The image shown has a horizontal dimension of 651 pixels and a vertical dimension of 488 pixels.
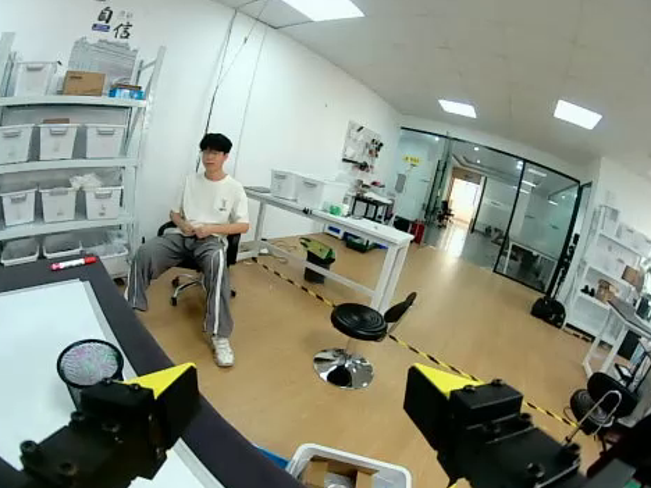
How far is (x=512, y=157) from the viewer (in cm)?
497.9

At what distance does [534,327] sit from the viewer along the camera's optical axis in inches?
114.66

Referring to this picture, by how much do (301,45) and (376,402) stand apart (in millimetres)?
3937

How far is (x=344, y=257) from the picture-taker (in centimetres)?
382.7

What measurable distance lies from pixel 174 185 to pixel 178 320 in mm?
1396

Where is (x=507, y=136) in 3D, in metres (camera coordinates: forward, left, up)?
(4.866, -3.736, 2.216)

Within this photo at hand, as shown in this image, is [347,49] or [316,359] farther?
[347,49]

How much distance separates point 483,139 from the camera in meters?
5.228

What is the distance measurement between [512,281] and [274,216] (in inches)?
180.80

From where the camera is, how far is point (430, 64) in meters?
3.121

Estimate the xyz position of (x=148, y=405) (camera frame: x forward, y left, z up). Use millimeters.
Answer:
(54, 43, -39)

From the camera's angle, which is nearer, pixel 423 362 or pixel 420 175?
pixel 423 362

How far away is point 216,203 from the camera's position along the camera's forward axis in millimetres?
1797

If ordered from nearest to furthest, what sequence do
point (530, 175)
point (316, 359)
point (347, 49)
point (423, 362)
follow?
point (316, 359) → point (423, 362) → point (347, 49) → point (530, 175)

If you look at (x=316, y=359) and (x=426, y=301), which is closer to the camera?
(x=316, y=359)

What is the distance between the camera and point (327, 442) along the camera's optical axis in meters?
1.122

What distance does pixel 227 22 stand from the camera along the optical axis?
2297 millimetres

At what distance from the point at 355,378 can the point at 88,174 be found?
2187 millimetres

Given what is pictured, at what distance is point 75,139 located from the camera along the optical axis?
3.968 feet

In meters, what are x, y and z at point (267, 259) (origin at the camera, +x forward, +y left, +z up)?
(3.188, 0.634, -0.166)

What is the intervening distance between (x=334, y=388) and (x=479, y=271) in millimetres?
4391

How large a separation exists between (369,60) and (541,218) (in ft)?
14.490

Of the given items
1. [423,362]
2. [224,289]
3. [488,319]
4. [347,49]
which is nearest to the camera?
[224,289]
